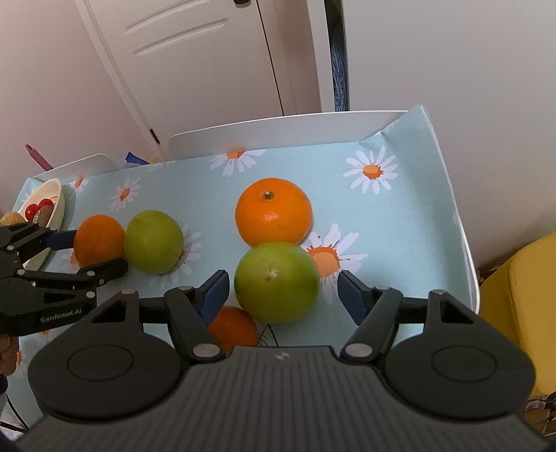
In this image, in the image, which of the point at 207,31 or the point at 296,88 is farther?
the point at 296,88

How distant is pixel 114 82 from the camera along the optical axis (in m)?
1.02

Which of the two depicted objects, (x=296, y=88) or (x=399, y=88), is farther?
(x=296, y=88)

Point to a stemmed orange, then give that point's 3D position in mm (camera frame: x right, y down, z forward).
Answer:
(274, 211), at (-5, -1, 177)

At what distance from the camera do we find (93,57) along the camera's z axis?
0.84m

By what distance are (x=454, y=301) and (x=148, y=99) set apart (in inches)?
57.02

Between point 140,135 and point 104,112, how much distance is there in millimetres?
315

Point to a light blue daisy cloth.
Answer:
(399, 222)

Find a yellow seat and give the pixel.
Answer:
(521, 313)

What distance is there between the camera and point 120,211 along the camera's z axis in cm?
26.8

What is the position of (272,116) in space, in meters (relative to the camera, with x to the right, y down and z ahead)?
(-0.044, -0.479, 1.223)

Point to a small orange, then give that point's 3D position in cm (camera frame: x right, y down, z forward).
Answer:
(234, 328), at (-2.8, 6.9, 14.3)

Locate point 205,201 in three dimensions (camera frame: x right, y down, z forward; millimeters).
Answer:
(-75, -12, 250)

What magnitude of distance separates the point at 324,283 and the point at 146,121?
1.45 m

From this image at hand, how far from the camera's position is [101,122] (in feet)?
3.24

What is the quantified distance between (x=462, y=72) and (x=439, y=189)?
0.21 meters

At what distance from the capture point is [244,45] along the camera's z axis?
914mm

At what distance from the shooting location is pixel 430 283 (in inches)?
6.22

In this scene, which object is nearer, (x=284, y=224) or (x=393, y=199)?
(x=284, y=224)

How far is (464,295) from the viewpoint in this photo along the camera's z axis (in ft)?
0.41

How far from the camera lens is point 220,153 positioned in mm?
284
